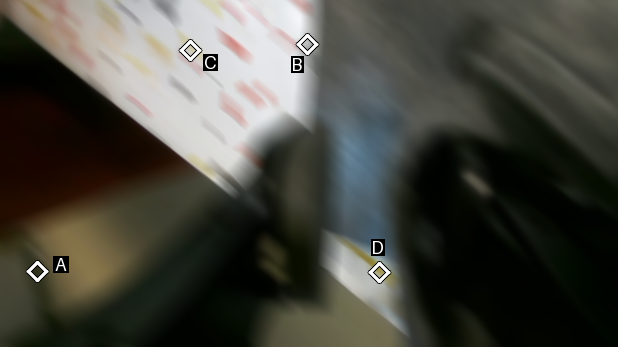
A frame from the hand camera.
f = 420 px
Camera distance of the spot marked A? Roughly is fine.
about 270 centimetres
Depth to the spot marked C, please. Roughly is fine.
about 25 centimetres
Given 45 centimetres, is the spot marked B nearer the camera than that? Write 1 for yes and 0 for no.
1
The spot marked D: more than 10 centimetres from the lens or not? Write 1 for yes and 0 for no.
1
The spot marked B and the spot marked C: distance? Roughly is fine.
about 8 centimetres
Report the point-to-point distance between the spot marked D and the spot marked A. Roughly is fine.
about 301 centimetres
